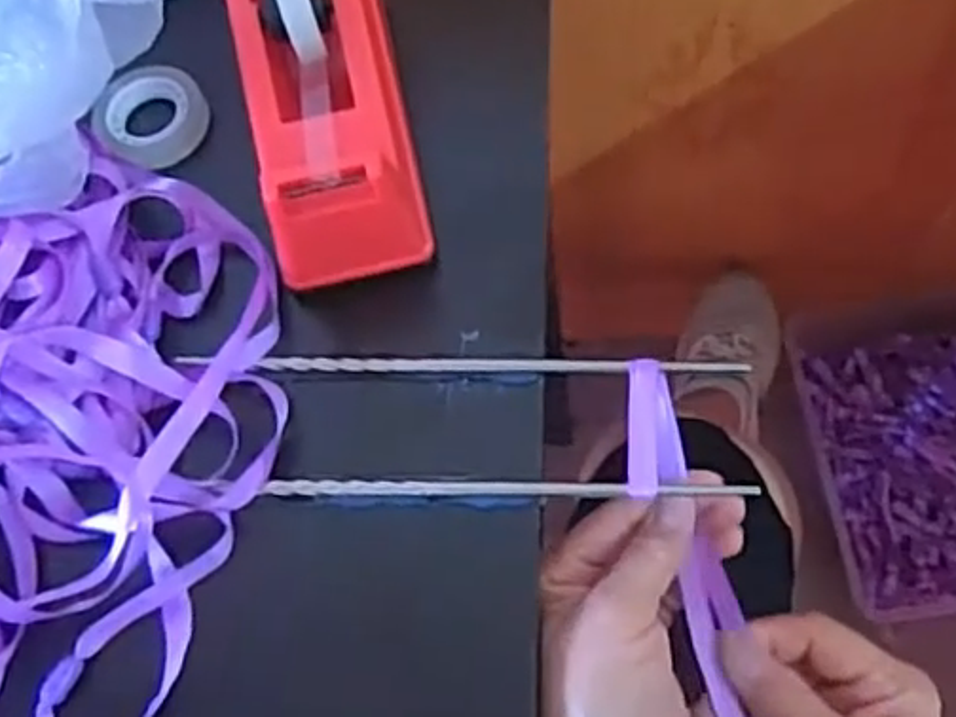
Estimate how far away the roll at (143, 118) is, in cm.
46.8
